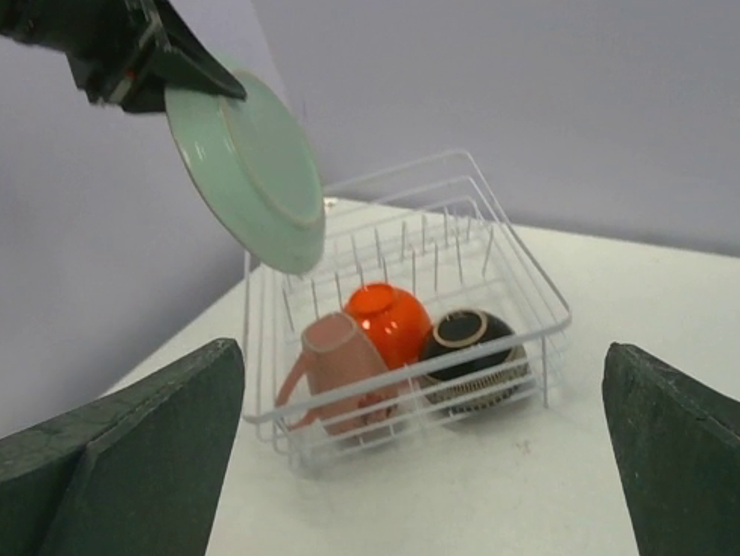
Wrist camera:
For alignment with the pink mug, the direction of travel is left.
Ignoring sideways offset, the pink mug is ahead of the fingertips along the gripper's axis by 23.4 cm.
